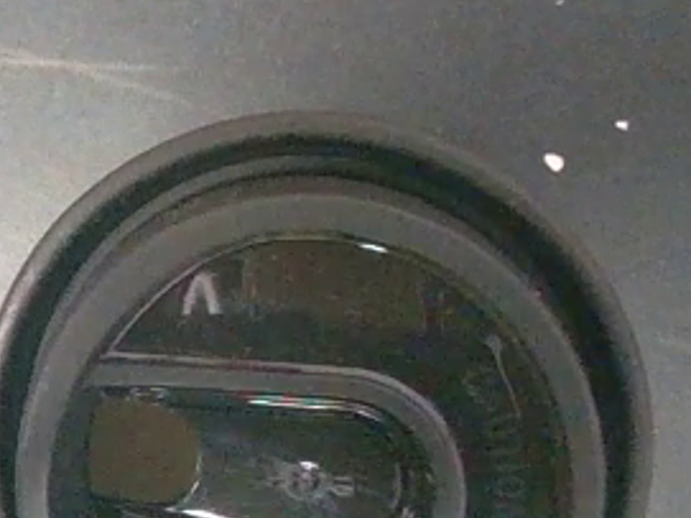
Is it the surface at x=26, y=164 or the surface at x=146, y=205 that's closer to the camera? Answer in a sentence. Between the surface at x=26, y=164 and the surface at x=146, y=205, the lens is nearest to the surface at x=146, y=205.
Find out if the surface at x=396, y=85 is farther than 9.7 cm from the camera
Write 1 for yes and 0 for no. 1
Looking at this photo, what's the depth of the surface at x=539, y=24? Answer in a sentence. From the look of it, the surface at x=539, y=24 is 23.4 cm from the camera.
The surface at x=651, y=350 is how far from the camera? Answer in a sentence. The distance between the lens and the surface at x=651, y=350 is 24.3 cm.
distance from camera to the surface at x=659, y=190? Answer in a sentence. Measured from the camera, the surface at x=659, y=190 is 23.9 cm away.
Judging from the image, how far is the surface at x=539, y=24 from the surface at x=659, y=190? Answer in a sentence. The real-world distance between the surface at x=539, y=24 and the surface at x=659, y=190 is approximately 4.7 cm.
For this image, determine the depth of the surface at x=314, y=24. Answer in a sentence. The surface at x=314, y=24 sits 23.2 cm from the camera.
